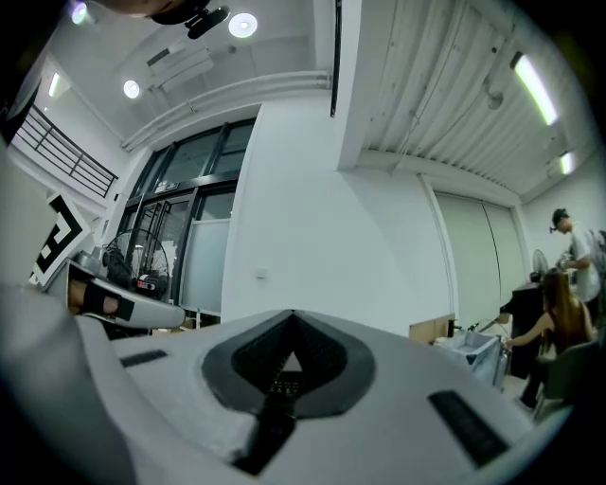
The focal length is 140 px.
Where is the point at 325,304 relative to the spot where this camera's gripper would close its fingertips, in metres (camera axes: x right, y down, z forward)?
(0.241, 0.470, 1.018)

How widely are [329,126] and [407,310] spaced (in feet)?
8.241

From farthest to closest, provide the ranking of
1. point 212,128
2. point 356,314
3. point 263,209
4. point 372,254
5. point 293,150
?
point 212,128, point 293,150, point 263,209, point 372,254, point 356,314

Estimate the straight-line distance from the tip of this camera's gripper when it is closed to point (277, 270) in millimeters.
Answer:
1168

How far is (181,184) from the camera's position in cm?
203.1

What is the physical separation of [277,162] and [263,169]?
19.2cm

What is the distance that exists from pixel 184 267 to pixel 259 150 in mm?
1931

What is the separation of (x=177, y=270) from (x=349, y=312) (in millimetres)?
2133

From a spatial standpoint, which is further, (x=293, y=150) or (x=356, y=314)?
(x=293, y=150)

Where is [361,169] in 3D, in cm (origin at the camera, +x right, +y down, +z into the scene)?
(75.0, -85.4, 148.9)

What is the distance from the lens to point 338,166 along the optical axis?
4.803 feet

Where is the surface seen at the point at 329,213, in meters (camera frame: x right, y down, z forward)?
(0.318, -0.275, 1.355)

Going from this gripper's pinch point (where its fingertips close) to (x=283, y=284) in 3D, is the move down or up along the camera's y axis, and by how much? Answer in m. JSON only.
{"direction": "down", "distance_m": 0.318}

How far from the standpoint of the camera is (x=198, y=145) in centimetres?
256.2

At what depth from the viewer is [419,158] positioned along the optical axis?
1.377 meters

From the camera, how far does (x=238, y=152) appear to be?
234.8cm

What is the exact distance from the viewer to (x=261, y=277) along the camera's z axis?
4.067 feet

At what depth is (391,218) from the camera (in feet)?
4.229

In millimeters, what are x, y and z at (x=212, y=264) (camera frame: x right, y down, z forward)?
(-1080, 293, 1663)

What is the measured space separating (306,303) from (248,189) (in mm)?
1332

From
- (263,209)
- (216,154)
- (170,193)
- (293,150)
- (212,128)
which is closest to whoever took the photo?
(263,209)

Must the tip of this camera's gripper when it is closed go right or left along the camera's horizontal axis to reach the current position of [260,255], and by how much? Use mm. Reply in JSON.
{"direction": "left", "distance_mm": 330}

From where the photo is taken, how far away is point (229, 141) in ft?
8.207

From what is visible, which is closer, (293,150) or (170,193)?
(293,150)

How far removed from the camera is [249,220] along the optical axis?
1.412m

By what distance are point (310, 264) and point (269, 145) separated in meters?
1.680

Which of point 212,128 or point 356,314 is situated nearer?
point 356,314
